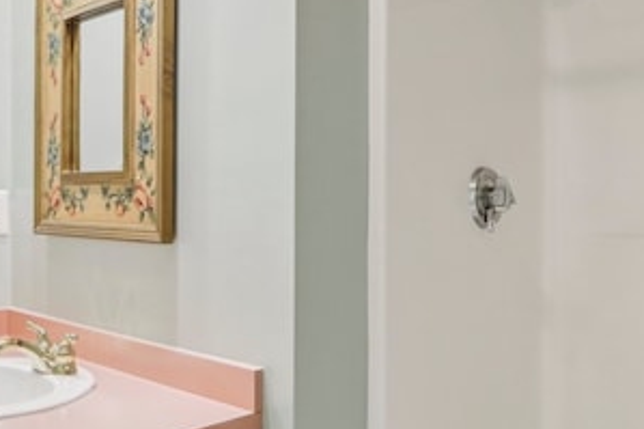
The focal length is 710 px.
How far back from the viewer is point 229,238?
1330 millimetres

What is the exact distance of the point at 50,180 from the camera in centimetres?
183

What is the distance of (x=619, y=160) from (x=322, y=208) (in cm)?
91

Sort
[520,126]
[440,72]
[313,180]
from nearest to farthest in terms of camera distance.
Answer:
[313,180] < [440,72] < [520,126]

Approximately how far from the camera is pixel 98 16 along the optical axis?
66.1 inches

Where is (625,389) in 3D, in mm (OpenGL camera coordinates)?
(761, -435, -1737)

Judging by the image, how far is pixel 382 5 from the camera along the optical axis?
1336mm

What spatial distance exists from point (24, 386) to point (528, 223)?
1242 millimetres

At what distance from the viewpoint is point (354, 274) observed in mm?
1329

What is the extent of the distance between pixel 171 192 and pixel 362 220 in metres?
0.39

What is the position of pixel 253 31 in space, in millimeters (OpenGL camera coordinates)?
(-121, 329, -1282)

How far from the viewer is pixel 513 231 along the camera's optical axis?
174cm

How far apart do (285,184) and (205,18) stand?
0.39 m

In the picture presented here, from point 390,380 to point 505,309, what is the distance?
48 centimetres

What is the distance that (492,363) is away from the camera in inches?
65.2

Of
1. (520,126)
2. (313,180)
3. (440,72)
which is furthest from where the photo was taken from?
(520,126)

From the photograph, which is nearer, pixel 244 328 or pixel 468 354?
pixel 244 328

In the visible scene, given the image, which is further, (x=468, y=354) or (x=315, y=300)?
(x=468, y=354)

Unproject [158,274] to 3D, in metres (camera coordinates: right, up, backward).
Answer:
(-0.33, -0.12, -1.50)

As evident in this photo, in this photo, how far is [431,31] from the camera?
1.45m

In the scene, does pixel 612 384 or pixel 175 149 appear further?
pixel 612 384

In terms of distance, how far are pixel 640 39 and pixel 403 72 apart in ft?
2.38

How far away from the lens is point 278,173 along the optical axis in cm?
124
